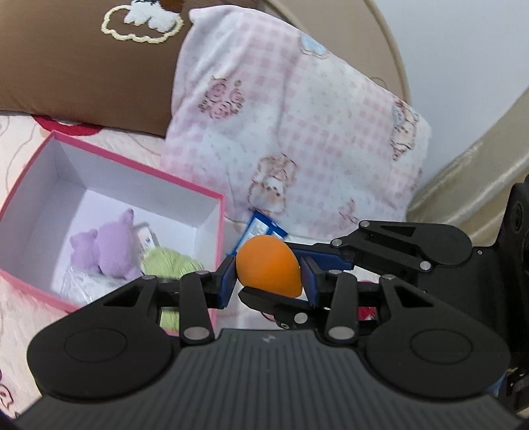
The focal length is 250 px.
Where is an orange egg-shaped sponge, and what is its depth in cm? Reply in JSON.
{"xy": [267, 265], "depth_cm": 14.3}
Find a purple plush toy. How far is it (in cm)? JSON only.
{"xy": [111, 250], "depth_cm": 27.7}
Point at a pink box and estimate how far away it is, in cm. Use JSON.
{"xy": [74, 185], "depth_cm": 31.9}
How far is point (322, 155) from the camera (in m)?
0.479
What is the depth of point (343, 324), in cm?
6.3
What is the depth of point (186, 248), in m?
0.391
